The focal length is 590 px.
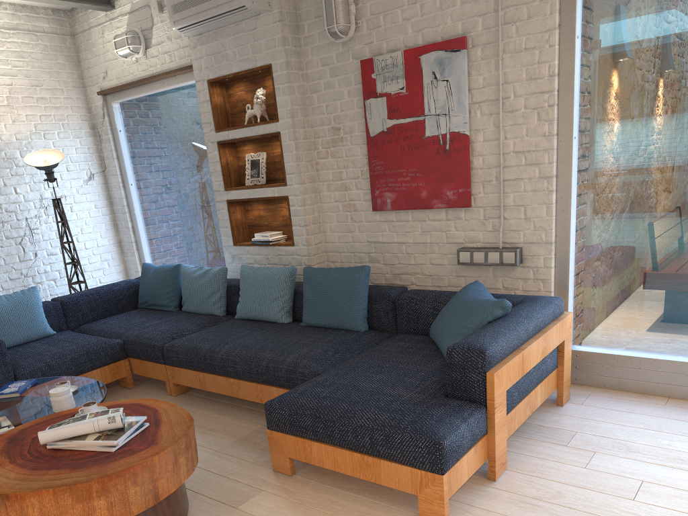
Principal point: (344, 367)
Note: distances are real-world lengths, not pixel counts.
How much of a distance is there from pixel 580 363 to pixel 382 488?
1.65m

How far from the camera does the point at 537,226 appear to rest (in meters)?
3.47

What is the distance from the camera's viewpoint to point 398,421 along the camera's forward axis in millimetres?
2486

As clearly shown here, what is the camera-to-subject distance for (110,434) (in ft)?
7.99

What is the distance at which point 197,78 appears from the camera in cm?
450

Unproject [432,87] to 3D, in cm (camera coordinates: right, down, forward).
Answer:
(54, -169, 355)

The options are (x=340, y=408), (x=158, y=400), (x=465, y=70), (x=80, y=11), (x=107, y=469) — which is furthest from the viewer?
(x=80, y=11)

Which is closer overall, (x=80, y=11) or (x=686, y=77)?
(x=686, y=77)

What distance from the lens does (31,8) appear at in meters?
5.20

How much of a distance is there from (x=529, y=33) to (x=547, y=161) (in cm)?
67

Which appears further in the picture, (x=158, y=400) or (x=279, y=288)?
(x=279, y=288)

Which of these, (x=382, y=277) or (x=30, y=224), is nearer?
(x=382, y=277)

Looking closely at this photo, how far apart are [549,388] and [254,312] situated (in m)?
2.10

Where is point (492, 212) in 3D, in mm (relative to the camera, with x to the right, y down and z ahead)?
(917, -952, 3608)

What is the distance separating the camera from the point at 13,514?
2.17 metres

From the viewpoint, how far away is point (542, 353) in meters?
2.99

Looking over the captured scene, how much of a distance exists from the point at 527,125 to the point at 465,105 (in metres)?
0.39

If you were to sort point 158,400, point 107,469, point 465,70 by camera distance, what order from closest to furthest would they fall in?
point 107,469 → point 158,400 → point 465,70

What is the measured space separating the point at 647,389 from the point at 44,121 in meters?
5.50

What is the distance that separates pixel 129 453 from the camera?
2.35 metres

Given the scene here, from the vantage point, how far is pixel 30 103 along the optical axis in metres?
5.29

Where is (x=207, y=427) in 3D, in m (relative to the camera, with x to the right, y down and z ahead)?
(-0.84, 0.37, 3.62)

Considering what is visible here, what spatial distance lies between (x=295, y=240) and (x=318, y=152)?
654 mm
